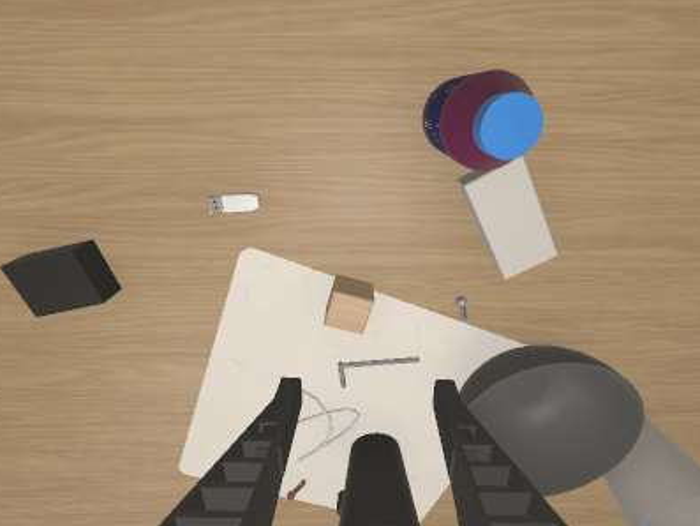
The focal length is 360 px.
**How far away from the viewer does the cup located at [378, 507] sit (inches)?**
12.4 inches from the camera.

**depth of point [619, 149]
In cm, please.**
Point [619, 149] sits about 27.4 centimeters away.

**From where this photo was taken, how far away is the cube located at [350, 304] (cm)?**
Approximately 29.5 centimeters.

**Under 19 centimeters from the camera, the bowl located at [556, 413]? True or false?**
false

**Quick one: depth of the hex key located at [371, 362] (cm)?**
Roughly 35.6 centimeters.

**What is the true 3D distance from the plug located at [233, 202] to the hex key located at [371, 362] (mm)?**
Estimated: 196 millimeters.

